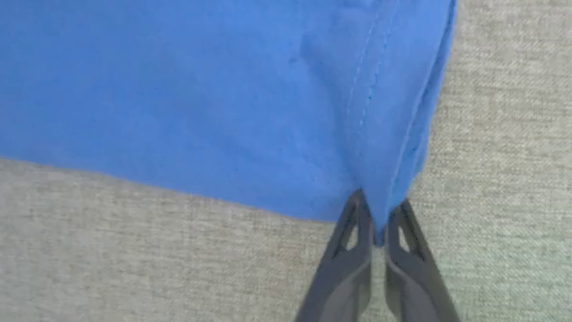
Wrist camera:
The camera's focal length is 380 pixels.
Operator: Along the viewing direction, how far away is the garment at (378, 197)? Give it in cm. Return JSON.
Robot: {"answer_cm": 9.4}
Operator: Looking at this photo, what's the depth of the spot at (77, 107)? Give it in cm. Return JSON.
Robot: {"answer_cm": 12.9}
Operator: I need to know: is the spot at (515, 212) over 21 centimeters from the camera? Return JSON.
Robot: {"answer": false}
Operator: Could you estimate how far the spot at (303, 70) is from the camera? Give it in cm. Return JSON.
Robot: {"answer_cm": 10.7}
